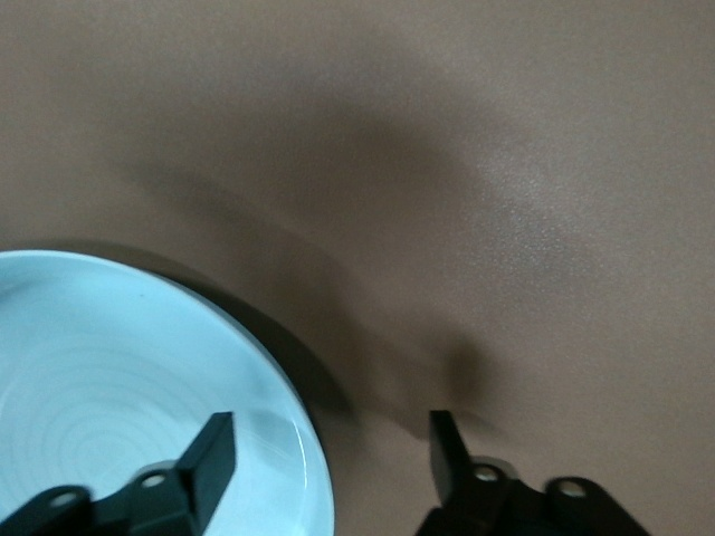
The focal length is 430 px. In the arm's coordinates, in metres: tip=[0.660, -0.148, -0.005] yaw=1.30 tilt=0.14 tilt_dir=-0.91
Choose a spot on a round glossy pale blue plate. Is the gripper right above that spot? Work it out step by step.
Round glossy pale blue plate: at (120, 362)
Spot straight below the gripper: (332, 424)
Gap right in the image ~ -0.081 m
Gap up in the image ~ 0.024 m
Image right, in the arm's axes = (cos(yaw), sin(yaw)) = (cos(1.30), sin(1.30)) = (0.267, 0.964)
Image up, in the arm's axes = (-sin(yaw), cos(yaw)) = (-0.964, 0.267)
Move = gap right * image right + gap up * image up = -0.081 * (0.267, 0.964) + 0.024 * (-0.964, 0.267) = (-0.045, -0.072) m
Goal = tip + move = (0.660, -0.148) + (-0.045, -0.072) = (0.615, -0.220) m
Length of the move = sqrt((-0.045)**2 + (-0.072)**2) = 0.085 m
Lined up (within 0.02 m)? 0.085 >= 0.02, so no
